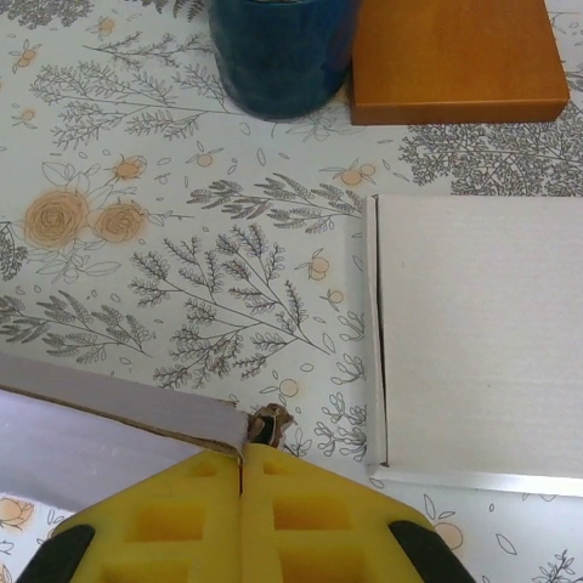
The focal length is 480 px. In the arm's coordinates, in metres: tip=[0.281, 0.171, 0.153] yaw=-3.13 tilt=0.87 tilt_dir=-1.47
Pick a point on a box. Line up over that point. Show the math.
Box: at (493, 300)
Going straight down, the gripper lands at: (270, 490)
Gap right in the picture ≈ 0.105 m
Gap up in the picture ≈ 0.076 m
Picture right, in the arm's axes = (cos(yaw), sin(yaw)) = (cos(-3.13), sin(-3.13)) = (-1.000, -0.012)
Picture up, in the arm's axes = (-sin(yaw), cos(yaw)) = (0.012, -1.000)
Move = gap right × picture right + gap up × picture up = 0.105 × (-1.000, -0.012) + 0.076 × (0.012, -1.000) = (-0.104, -0.077) m
New position = tip + move = (0.281, 0.171) + (-0.104, -0.077) = (0.177, 0.094) m
Length of the move = √((-0.104)² + (-0.077)²) = 0.129 m
Lined up already (within 0.02 m)? 0.129 ≥ 0.02, so no
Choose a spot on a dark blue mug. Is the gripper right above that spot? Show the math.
Dark blue mug: at (283, 54)
Going straight down, the gripper lands at: (270, 490)
Gap right in the picture ≈ 0.019 m
Gap up in the picture ≈ 0.209 m
Picture right, in the arm's axes = (cos(yaw), sin(yaw)) = (cos(-3.13), sin(-3.13)) = (-1.000, -0.012)
Picture up, in the arm's axes = (-sin(yaw), cos(yaw)) = (0.012, -1.000)
Move = gap right × picture right + gap up × picture up = 0.019 × (-1.000, -0.012) + 0.209 × (0.012, -1.000) = (-0.016, -0.209) m
New position = tip + move = (0.281, 0.171) + (-0.016, -0.209) = (0.265, -0.038) m
Length of the move = √((-0.016)² + (-0.209)²) = 0.210 m
Lined up (within 0.02 m)? 0.210 ≥ 0.02, so no
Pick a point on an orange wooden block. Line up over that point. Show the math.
Orange wooden block: at (434, 61)
Going straight down, the gripper lands at: (270, 490)
Gap right in the picture ≈ 0.111 m
Gap up in the picture ≈ 0.236 m
Picture right, in the arm's axes = (cos(yaw), sin(yaw)) = (cos(-3.13), sin(-3.13)) = (-1.000, -0.012)
Picture up, in the arm's axes = (-sin(yaw), cos(yaw)) = (0.012, -1.000)
Move = gap right × picture right + gap up × picture up = 0.111 × (-1.000, -0.012) + 0.236 × (0.012, -1.000) = (-0.108, -0.237) m
New position = tip + move = (0.281, 0.171) + (-0.108, -0.237) = (0.173, -0.066) m
Length of the move = √((-0.108)² + (-0.237)²) = 0.260 m
Lined up already (within 0.02 m)? 0.260 ≥ 0.02, so no
